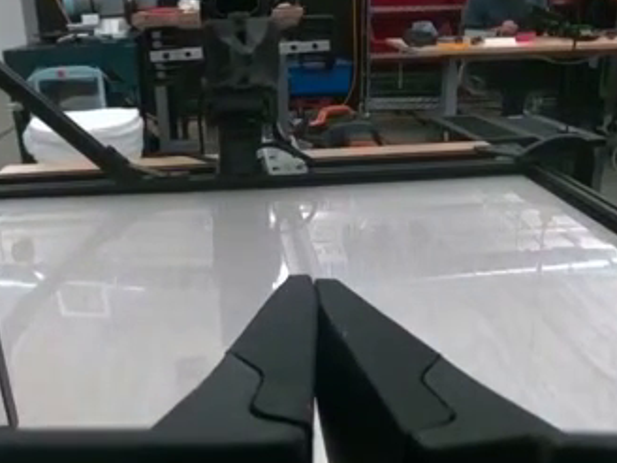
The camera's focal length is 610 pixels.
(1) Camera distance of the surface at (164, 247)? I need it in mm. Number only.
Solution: 596
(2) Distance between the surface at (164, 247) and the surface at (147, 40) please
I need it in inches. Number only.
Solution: 95.1
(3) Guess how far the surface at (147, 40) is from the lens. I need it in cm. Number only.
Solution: 275.0
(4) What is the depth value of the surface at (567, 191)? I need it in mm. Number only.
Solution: 708
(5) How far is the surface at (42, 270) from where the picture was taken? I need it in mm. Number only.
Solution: 547
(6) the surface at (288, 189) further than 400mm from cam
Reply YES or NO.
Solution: YES.
